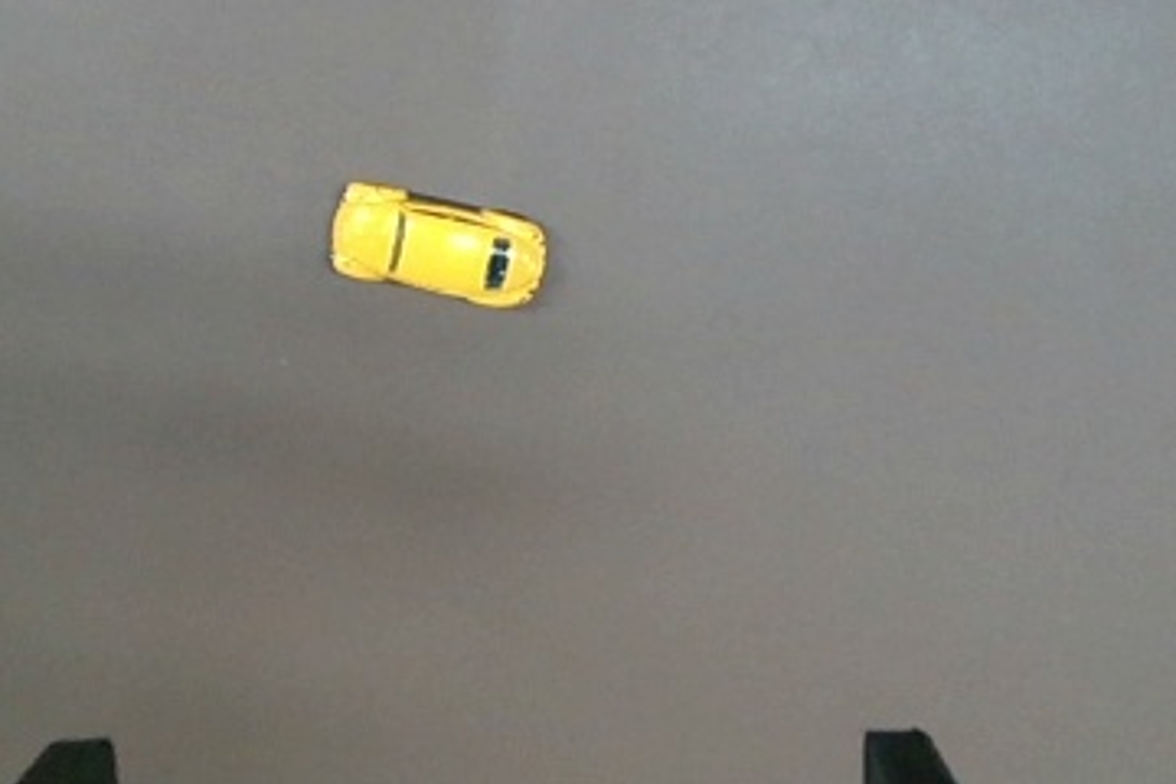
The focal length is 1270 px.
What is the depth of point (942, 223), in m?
0.622
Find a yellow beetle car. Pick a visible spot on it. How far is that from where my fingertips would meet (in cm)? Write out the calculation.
Where the fingertips would meet: at (496, 752), depth ≈ 16.4 cm
Yellow beetle car: at (393, 236), depth ≈ 60.4 cm
Forward = object depth − fingertip depth = 60.4 − 16.4 = 44.0 cm
Right of the fingertips ≈ -7.8 cm
Down from the fingertips ≈ -8.6 cm
Distance = √(forward² + right² + down²) = √(44.0² + (-7.8)² + (-8.6)²) = 45.5 cm
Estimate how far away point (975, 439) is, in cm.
63.4
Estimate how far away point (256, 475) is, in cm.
66.7
